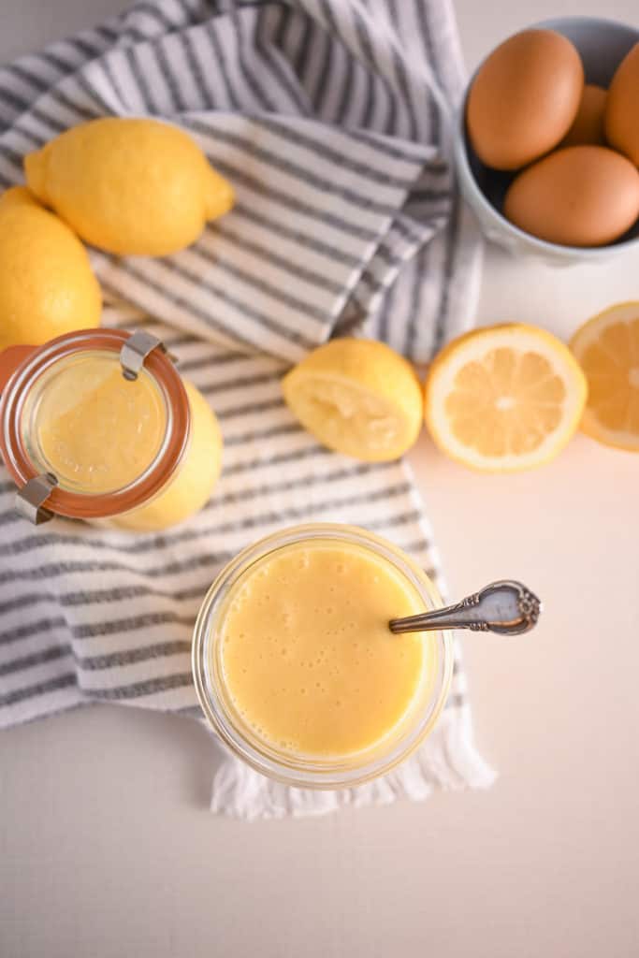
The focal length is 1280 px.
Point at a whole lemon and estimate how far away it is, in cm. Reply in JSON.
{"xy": [129, 184], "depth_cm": 48.9}
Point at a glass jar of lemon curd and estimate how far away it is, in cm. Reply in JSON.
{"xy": [319, 656], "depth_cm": 46.5}
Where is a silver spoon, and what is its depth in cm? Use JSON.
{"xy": [482, 611], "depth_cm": 41.4}
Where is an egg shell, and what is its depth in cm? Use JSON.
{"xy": [524, 98], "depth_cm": 47.6}
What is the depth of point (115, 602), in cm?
51.4
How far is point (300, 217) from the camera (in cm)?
52.9
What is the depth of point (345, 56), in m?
0.548
